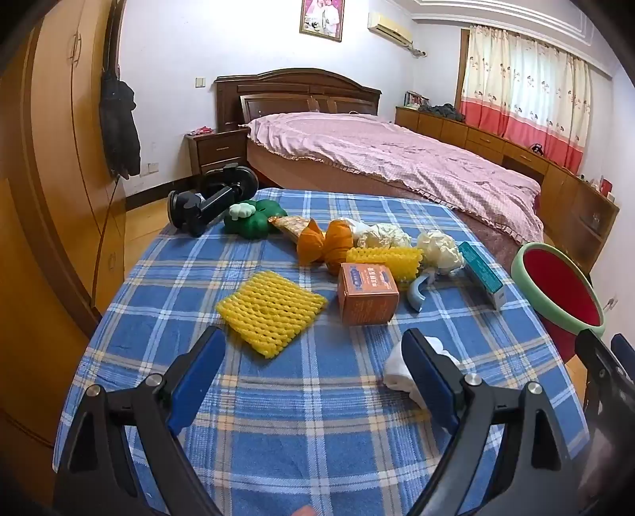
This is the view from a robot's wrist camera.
### What's the distance to the bed at (397, 159) from the camera position (inches)? Reply in plain English.
Looks like 40.0 inches.

### What's the distance to the orange wrapper at (326, 242) from the camera position (inches)? Reply in plain English.
Looks like 10.9 inches.

### What's the distance to the teal-and-white box at (482, 274) from the camera position (inches)? Reply in plain English.
Looks like 9.5 inches.

### What's the distance to the green toy at (254, 220) from the camera position (inches)? Reply in plain English.
Looks like 13.0 inches.

### What's the distance to the black suction mount at (210, 201) from the camera position (inches)? Reply in plain English.
Looks like 13.5 inches.

### What's the distance to pixel (443, 151) from the camera position (inches)? Reply in plain English.
Looks like 60.3 inches.

### In terms of distance to the camera, which is greater: the blue plaid table at (318, 437) or the orange box at (367, 294)? Reply in plain English.
The orange box.

